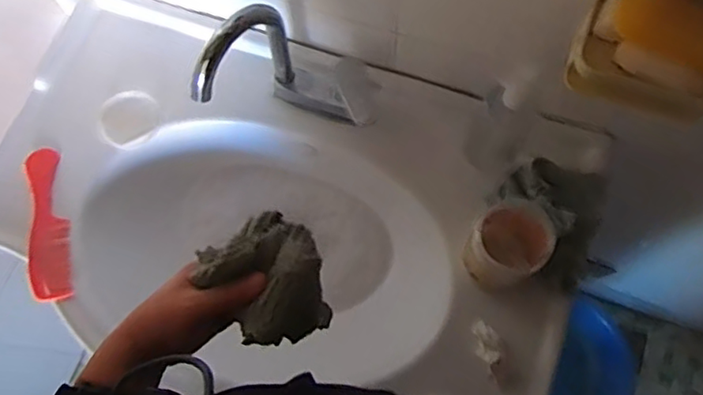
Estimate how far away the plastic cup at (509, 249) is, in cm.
71.9
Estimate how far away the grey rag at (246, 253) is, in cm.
53.1
